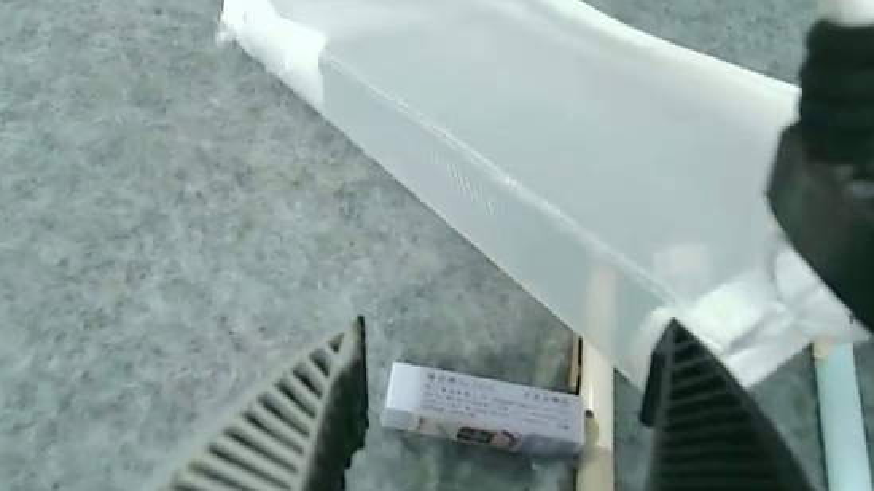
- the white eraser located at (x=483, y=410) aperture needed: 1.9 cm.
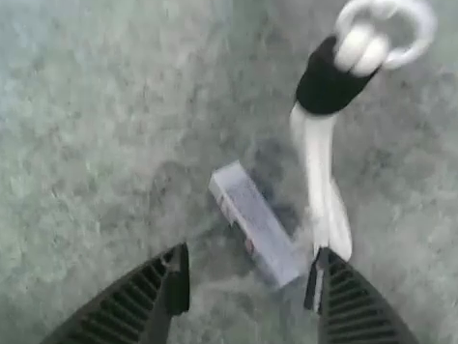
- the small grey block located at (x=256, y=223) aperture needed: 1.6 cm.
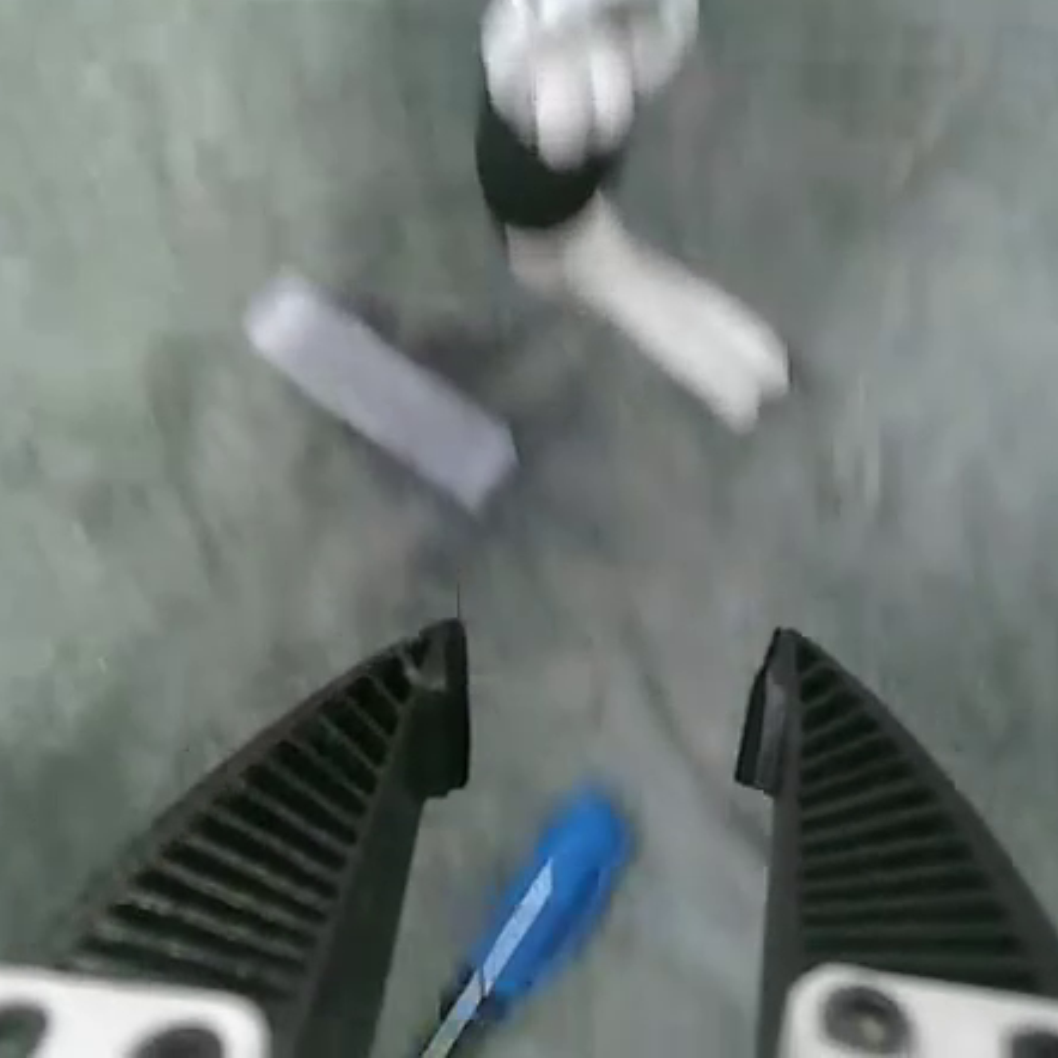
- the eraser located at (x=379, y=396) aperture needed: 1.9 cm.
